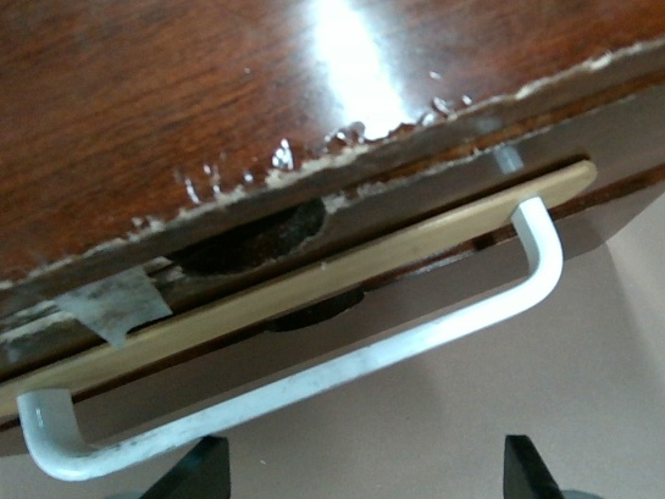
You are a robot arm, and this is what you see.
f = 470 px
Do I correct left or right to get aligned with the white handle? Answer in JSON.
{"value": "left"}
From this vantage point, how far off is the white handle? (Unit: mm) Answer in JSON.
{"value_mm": 131}
